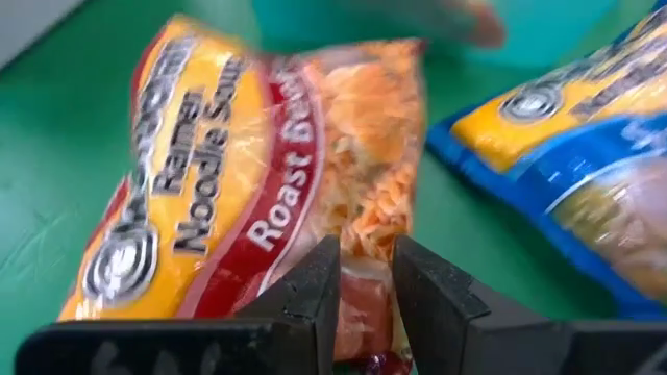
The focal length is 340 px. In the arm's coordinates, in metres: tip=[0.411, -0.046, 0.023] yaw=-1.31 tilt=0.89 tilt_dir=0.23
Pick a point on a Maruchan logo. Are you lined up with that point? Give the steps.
Maruchan logo: pixel (121, 266)
Going straight down, the gripper lands at: (367, 249)
Gap right in the picture ≈ -0.069 m
Gap up in the picture ≈ -0.011 m
Picture right, in the arm's axes = (cos(yaw), sin(yaw)) = (cos(-1.31), sin(-1.31)) = (0.258, -0.966)
Picture up, in the arm's axes = (-sin(yaw), cos(yaw)) = (0.966, 0.258)
Move = gap right * picture right + gap up * picture up = -0.069 * (0.258, -0.966) + (-0.011) * (0.966, 0.258) = (-0.028, 0.064) m
Goal = tip + move = (0.411, -0.046) + (-0.028, 0.064) = (0.383, 0.018) m
Length of the move = sqrt((-0.028)^2 + 0.064^2) = 0.070 m
Lined up (within 0.02 m)? 0.070 >= 0.02, so no
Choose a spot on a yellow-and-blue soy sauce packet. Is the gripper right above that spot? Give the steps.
Yellow-and-blue soy sauce packet: pixel (559, 145)
Going straight down, the gripper lands at: (367, 249)
Gap right in the picture ≈ 0.072 m
Gap up in the picture ≈ 0.038 m
Picture right, in the arm's axes = (cos(yaw), sin(yaw)) = (cos(-1.31), sin(-1.31)) = (0.258, -0.966)
Picture up, in the arm's axes = (-sin(yaw), cos(yaw)) = (0.966, 0.258)
Move = gap right * picture right + gap up * picture up = 0.072 * (0.258, -0.966) + 0.038 * (0.966, 0.258) = (0.055, -0.060) m
Goal = tip + move = (0.411, -0.046) + (0.055, -0.060) = (0.466, -0.106) m
Length of the move = sqrt(0.055^2 + (-0.060)^2) = 0.081 m
Lined up (within 0.02 m)? 0.081 >= 0.02, so no
